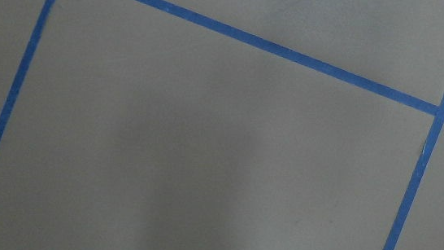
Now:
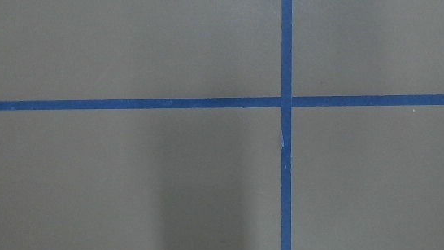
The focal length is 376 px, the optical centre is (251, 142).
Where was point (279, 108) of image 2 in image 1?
[432, 117]
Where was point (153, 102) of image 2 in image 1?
[312, 61]
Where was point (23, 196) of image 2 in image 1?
[143, 102]
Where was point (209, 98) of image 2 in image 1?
[369, 80]
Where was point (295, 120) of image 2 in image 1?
[443, 134]
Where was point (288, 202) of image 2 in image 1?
[406, 207]
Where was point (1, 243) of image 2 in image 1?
[101, 141]
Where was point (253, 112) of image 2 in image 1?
[406, 110]
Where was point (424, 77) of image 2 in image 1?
out of view
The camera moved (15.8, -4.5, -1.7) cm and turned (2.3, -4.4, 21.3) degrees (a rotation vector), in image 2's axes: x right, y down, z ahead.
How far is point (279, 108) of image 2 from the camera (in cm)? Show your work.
Same point in image 1: (432, 117)
Lens distortion: small
Corrected for the turn = (432, 117) rotated by (-2.3, 4.4, -21.3) degrees = (447, 60)
Shift in x = 447 − 279 = 168 px
Pixels from centre = 447 − 251 = 196 px
Depth = (focal length × move right − pixels from centre × move ahead) / shift = (376 × 15.8 − 196 × (-1.7)) / 168 = (5940.8 − (-333.2)) / 168 = 6274 / 168 = 37.3 cm
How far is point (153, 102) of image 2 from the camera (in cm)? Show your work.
Same point in image 1: (312, 61)
Lens distortion: small
Corrected for the turn = (312, 61) rotated by (-2.3, 4.4, -21.3) degrees = (310, 54)
Shift in x = 310 − 153 = 157 px
Pixels from centre = 310 − 251 = 59 px
Depth = (focal length × move right − pixels from centre × move ahead) / shift = (376 × 15.8 − 59 × (-1.7)) / 157 = (5940.8 − (-100.3)) / 157 = 6041.1 / 157 = 38.5 cm
